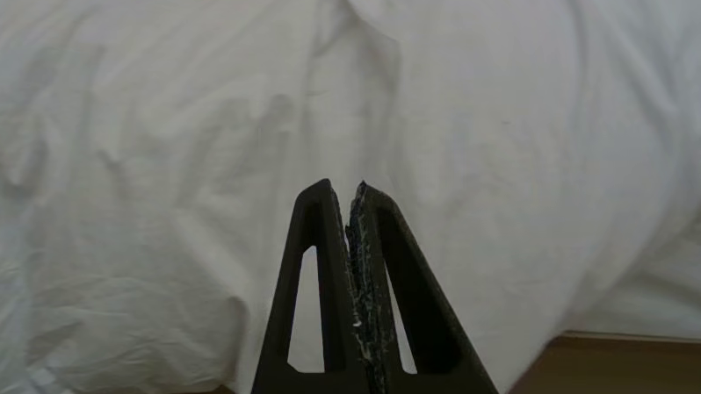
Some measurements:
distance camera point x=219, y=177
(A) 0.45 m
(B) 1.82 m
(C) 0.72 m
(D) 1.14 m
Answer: A
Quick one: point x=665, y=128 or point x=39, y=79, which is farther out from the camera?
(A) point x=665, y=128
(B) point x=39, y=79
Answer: B
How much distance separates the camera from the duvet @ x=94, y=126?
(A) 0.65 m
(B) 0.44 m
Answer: B
